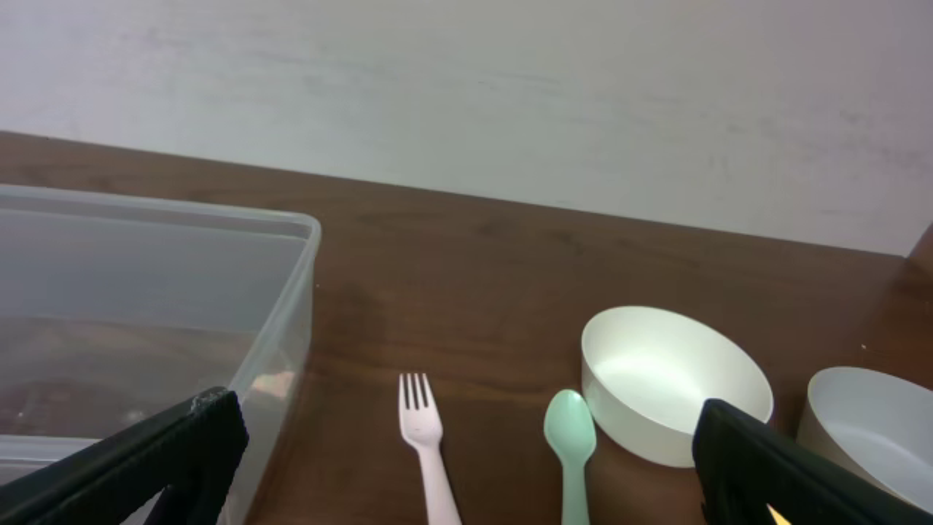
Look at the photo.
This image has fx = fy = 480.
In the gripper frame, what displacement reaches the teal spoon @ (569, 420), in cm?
Move the gripper 6.9 centimeters right, 15.4 centimeters down and 16.8 centimeters forward.

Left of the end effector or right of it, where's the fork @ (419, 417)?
Left, that's it.

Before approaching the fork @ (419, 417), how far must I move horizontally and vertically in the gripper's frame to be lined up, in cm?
In the gripper's frame, pointing the fingers straight at the fork @ (419, 417) calls for a shift of 2.9 centimeters left and 14.6 centimeters down.

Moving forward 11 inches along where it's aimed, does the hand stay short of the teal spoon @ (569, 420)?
No.

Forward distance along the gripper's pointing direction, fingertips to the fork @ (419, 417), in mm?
Approximately 162 millimeters.

